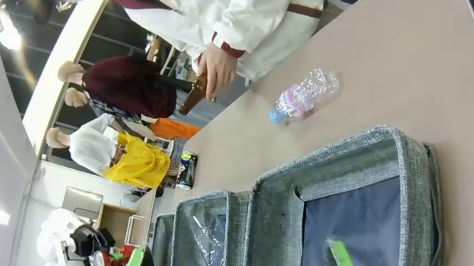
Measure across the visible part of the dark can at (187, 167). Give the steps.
Real size: about 12.7 cm
Opposite edges: (184, 187), (190, 153)
Apparent size = sqrt((190 - 184)^2 + (187 - 153)^2) = 35 px
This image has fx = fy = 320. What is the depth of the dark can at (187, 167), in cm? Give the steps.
Distance from the camera = focal length * real size / apparent size = 320 * 12.7 / 35 = 116.1 cm
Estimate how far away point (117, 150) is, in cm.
274.4
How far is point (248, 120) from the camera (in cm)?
82.2
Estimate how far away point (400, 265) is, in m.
0.241
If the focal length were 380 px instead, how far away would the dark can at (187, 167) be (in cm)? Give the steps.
Distance from the camera = focal length * real size / apparent size = 380 * 12.7 / 35 = 137.9 cm
